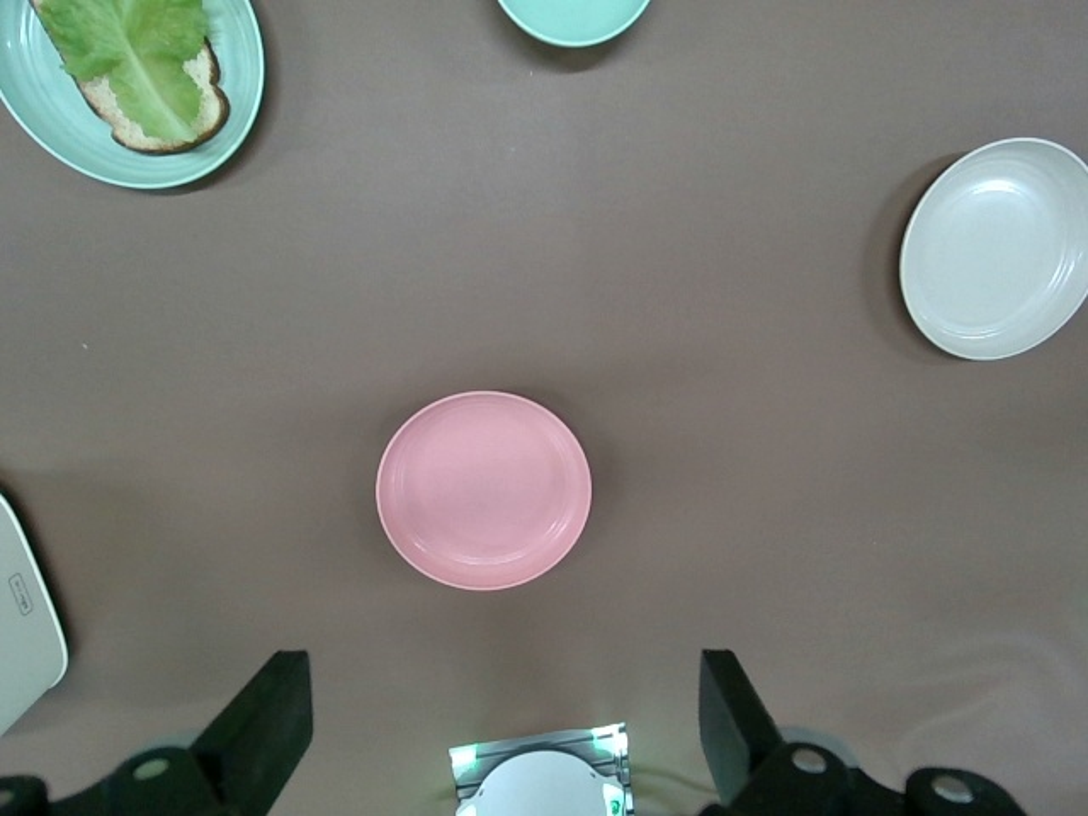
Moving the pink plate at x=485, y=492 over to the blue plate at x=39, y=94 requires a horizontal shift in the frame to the left.
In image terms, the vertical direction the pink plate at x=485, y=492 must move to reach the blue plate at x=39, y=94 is up.
